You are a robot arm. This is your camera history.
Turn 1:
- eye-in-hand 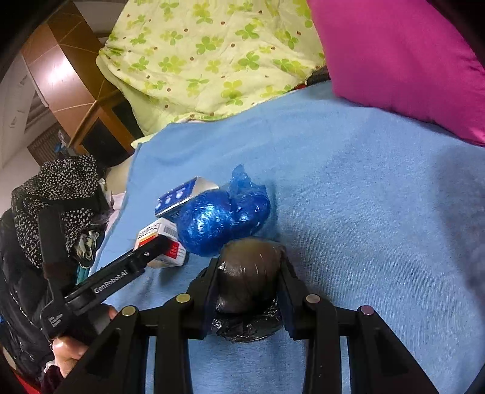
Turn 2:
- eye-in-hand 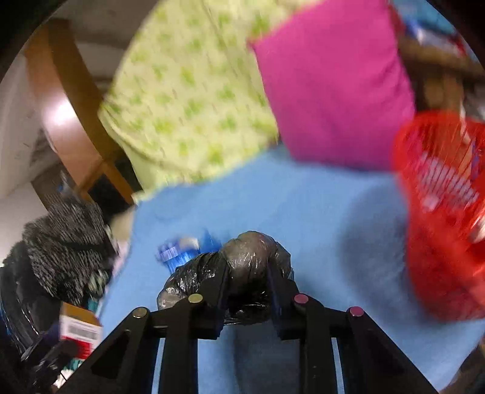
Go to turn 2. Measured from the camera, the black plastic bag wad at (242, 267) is 114 millimeters away.
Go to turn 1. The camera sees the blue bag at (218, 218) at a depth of 170 millimeters.
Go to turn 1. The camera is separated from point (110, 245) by 406 millimeters.
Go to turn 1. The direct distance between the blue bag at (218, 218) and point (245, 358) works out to 130 millimeters.
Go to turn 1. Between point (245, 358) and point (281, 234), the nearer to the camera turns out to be point (245, 358).
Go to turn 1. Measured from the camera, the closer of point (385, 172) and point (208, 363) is point (208, 363).
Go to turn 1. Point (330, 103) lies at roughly 336 millimeters from the camera.
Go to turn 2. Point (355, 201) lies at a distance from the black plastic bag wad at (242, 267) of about 261 millimeters.
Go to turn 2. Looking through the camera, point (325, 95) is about 255 millimeters away.
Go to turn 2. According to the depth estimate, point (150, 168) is 1041 millimeters from the camera.
